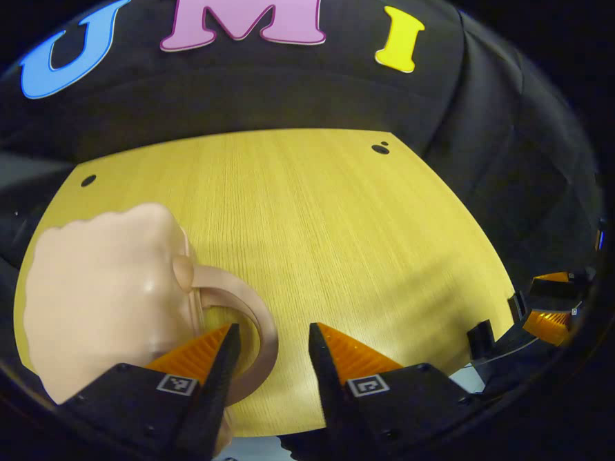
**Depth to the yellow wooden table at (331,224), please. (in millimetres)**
Somewhere near 395 millimetres.

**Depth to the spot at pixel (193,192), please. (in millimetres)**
Somewhere near 406 millimetres.

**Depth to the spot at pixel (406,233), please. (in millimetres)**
Somewhere near 405 millimetres.

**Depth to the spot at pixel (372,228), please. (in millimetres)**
Somewhere near 402 millimetres.

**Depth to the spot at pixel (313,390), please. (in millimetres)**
Somewhere near 207 millimetres.

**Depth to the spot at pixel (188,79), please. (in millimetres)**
Somewhere near 343 millimetres.

